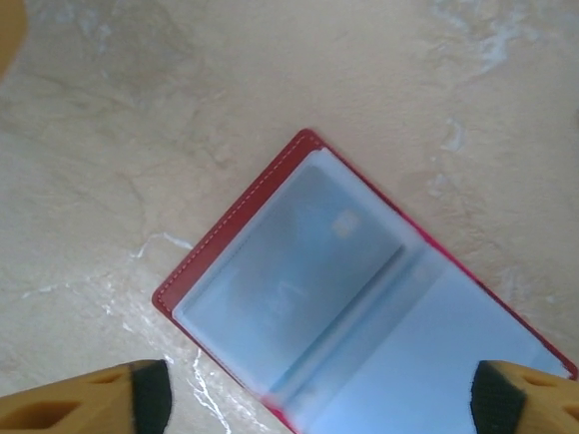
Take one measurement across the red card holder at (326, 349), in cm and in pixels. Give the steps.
True size ≈ 14.0 cm
Edges: (227, 212), (468, 430)
Size in the image = √((468 − 227)² + (430 − 212)²) = 325 px
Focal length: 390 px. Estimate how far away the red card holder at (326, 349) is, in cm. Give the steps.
Distance from the camera = focal length × true size / size in the image = 390 × 14.0 / 325 = 16.8 cm
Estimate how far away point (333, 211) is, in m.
0.168
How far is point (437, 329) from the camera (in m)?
0.165
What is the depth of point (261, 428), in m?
0.176
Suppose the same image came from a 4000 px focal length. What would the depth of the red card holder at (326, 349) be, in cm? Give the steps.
Distance from the camera = focal length × true size / size in the image = 4000 × 14.0 / 325 = 172.3 cm
